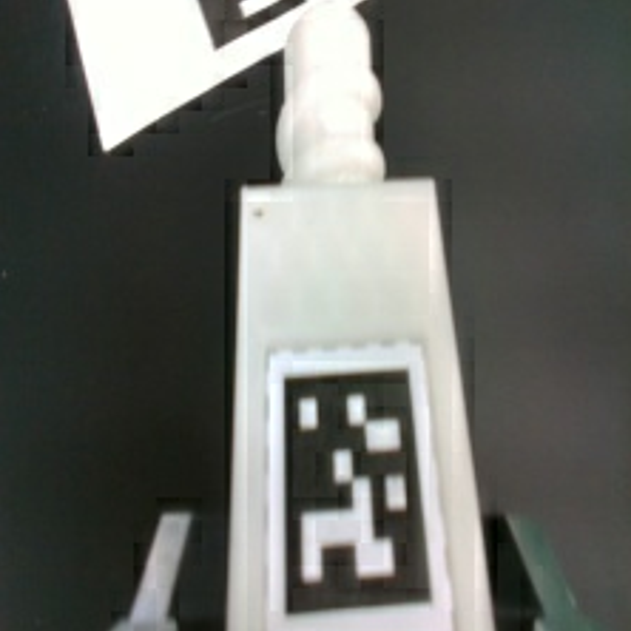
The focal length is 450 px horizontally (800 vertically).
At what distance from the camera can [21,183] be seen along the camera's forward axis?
0.536ft

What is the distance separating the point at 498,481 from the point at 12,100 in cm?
19.4

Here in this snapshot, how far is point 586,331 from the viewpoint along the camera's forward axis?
16.1 cm

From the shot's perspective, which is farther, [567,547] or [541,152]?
[541,152]

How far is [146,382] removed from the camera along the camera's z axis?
145 mm

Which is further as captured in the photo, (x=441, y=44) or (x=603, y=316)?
(x=441, y=44)

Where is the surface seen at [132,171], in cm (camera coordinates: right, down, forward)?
(-6.8, -3.0, 16.9)

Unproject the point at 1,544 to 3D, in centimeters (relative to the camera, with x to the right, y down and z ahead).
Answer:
(-8.9, 3.7, 12.8)

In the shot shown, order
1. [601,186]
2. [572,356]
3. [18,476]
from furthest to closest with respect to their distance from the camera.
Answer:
[601,186] → [572,356] → [18,476]

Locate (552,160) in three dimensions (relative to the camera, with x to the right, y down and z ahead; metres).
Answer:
(0.097, -0.036, 0.183)

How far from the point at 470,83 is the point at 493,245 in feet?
0.152

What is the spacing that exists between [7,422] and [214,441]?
63 millimetres

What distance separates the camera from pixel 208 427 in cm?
14.2

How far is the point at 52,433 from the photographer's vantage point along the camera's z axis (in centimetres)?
13.8

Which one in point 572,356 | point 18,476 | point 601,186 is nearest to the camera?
point 18,476

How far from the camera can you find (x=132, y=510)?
0.133 metres

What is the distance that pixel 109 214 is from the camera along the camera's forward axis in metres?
0.162

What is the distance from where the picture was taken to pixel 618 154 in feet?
0.612

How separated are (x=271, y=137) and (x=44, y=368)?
3.58 inches

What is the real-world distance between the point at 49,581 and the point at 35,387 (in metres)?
0.036

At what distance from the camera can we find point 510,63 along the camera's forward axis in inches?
7.73

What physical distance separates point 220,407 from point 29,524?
0.056m
